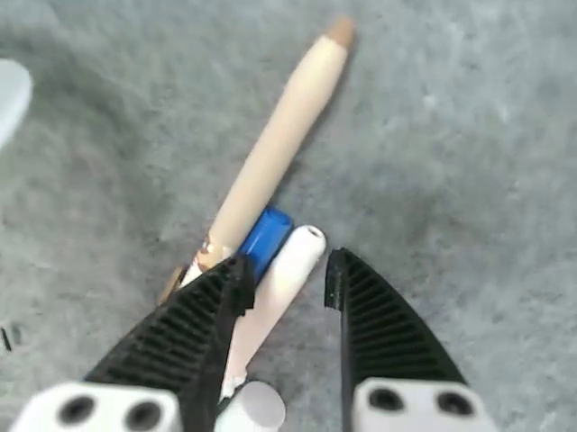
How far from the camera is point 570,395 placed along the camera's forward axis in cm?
15.1

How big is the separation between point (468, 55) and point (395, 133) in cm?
2.5

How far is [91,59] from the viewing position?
0.349 feet

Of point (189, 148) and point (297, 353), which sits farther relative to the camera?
point (297, 353)

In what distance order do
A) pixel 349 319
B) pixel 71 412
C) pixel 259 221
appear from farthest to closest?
pixel 259 221
pixel 349 319
pixel 71 412

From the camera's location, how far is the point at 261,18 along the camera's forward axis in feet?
0.33

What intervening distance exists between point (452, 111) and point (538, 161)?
0.094ft

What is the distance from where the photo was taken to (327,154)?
114 mm

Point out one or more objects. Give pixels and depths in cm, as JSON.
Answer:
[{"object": "wooden pencil", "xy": [279, 144], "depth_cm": 11.2}, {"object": "white pen", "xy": [303, 247], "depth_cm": 12.6}]

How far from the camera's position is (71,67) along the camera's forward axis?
10.8cm

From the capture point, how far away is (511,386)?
150mm

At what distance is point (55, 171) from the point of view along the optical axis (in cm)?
12.1

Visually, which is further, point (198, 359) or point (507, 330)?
point (507, 330)

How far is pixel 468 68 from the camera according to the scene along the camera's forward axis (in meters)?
0.10

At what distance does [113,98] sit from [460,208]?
4.00 inches

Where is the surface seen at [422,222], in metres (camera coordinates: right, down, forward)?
(0.041, 0.003, 0.122)

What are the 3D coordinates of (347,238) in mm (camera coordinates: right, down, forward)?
(20, 8, 125)
